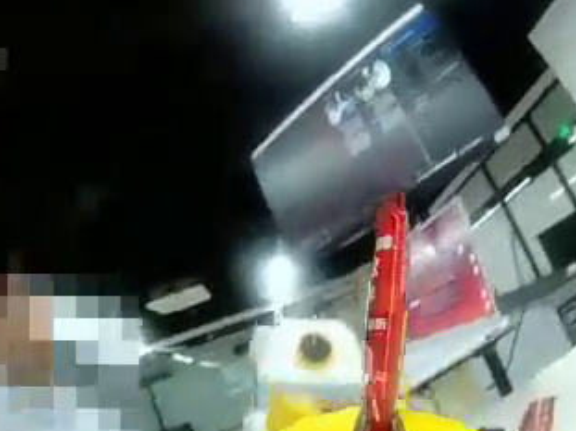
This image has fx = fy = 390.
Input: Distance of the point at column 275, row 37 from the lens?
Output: From where the picture was taken, the point at column 275, row 37 is about 2.21 m away.
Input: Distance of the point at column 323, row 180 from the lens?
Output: From where the picture was taken, the point at column 323, row 180 is about 0.91 m away.
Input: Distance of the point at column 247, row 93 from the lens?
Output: From where the picture was taken, the point at column 247, row 93 is about 2.57 m away.
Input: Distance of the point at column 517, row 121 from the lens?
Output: From where the picture was taken, the point at column 517, row 121 is about 3.66 m away.
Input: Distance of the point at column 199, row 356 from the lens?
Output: From where the picture was taken, the point at column 199, row 356 is about 4.97 m away.
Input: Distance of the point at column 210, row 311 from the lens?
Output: From where the picture was taken, the point at column 210, row 311 is about 5.29 m away.
